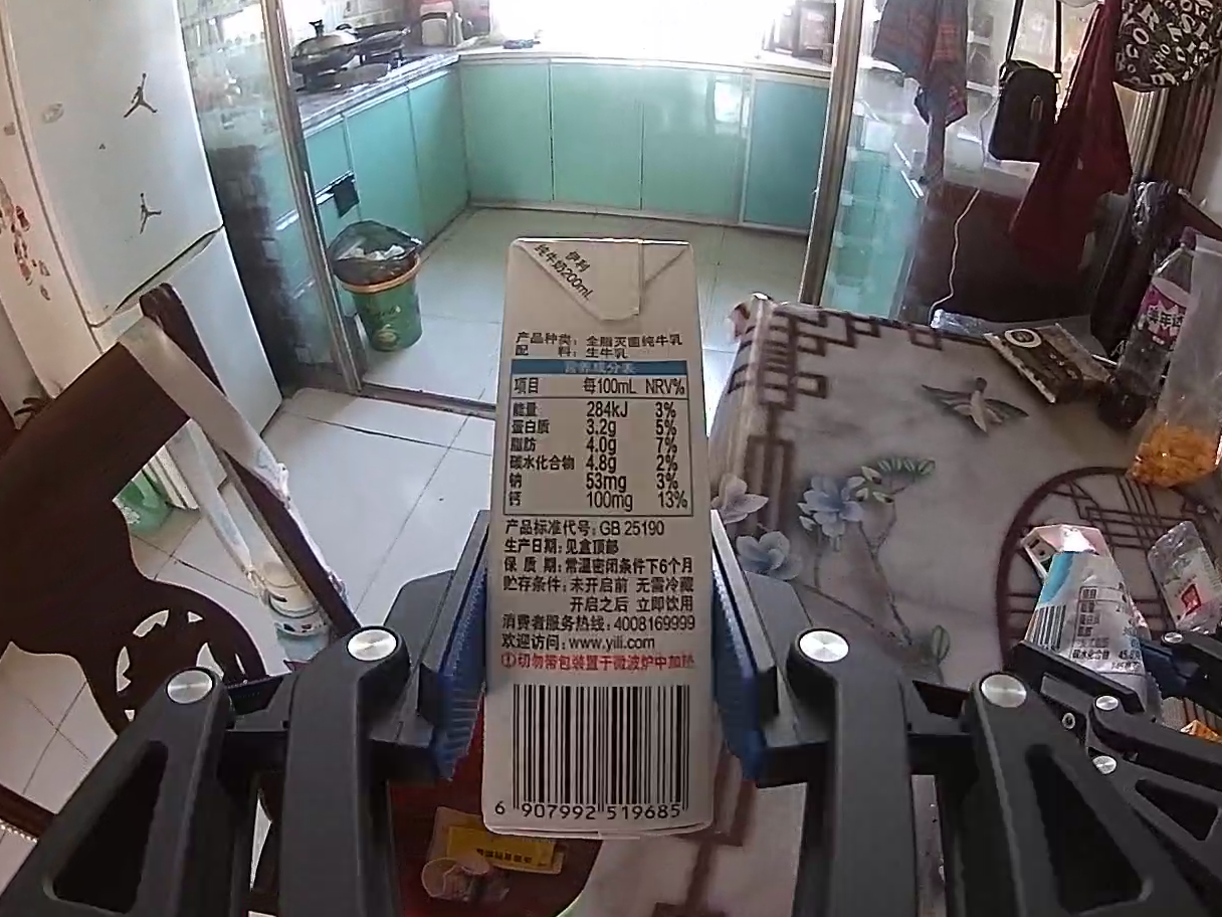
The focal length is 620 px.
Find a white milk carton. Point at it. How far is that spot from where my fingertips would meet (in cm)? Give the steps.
Where the fingertips would meet: pixel (598, 539), depth ≈ 13.1 cm
White milk carton: pixel (600, 724), depth ≈ 8.7 cm
Ahead = object depth - fingertip depth = 8.7 - 13.1 = -4.4 cm
Right of the fingertips ≈ 0.0 cm
Down from the fingertips ≈ 2.0 cm
Straight-line distance = √(ahead² + right² + down²) = √((-4.4)² + 0.0² + 2.0²) = 4.8 cm
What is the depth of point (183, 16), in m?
1.143
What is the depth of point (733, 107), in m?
2.272
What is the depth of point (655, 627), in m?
0.093
